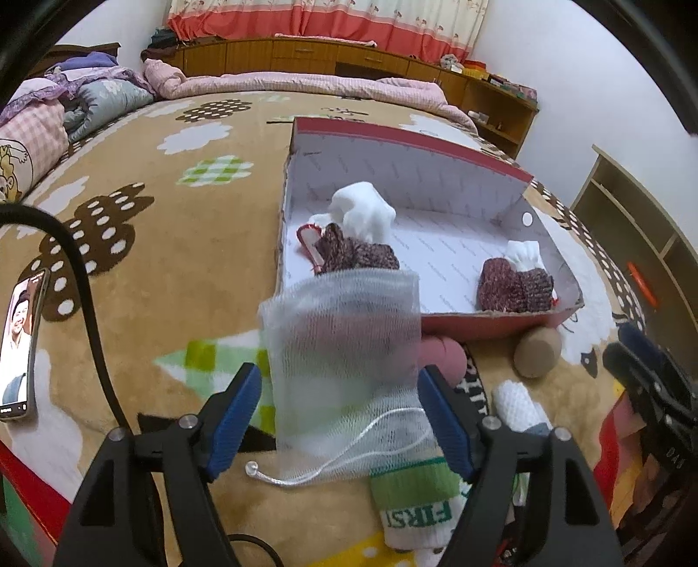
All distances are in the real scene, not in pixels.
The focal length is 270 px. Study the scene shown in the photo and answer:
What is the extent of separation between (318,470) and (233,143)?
1.580 feet

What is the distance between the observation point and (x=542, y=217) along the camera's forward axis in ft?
1.263

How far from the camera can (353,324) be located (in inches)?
5.12

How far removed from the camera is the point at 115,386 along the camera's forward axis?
0.123m

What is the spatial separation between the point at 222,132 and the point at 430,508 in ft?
1.992

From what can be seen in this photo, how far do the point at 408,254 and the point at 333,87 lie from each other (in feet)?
3.120

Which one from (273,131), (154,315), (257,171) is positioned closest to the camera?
(154,315)

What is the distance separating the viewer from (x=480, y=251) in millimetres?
258

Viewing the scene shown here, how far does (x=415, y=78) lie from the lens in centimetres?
163.0

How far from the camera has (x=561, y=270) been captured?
21.2 cm

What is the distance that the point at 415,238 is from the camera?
249mm

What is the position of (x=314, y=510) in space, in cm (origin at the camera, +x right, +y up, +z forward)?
(-1.3, -12.2, 11.8)

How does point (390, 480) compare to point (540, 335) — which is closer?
point (390, 480)

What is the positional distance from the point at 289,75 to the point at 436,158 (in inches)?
40.91

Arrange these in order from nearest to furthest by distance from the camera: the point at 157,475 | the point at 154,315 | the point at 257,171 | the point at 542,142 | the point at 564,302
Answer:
1. the point at 157,475
2. the point at 154,315
3. the point at 564,302
4. the point at 257,171
5. the point at 542,142

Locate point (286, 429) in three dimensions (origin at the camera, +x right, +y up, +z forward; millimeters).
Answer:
(-28, -73, 134)

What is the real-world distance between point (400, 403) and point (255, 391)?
0.081 m

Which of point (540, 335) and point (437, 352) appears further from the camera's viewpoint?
point (540, 335)

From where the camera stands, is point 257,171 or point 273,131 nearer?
point 257,171

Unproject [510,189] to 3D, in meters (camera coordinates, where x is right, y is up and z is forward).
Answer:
(0.206, 0.129, 0.249)

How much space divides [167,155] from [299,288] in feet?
1.420

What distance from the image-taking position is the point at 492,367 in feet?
0.592

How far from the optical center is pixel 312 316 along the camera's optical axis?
0.127m
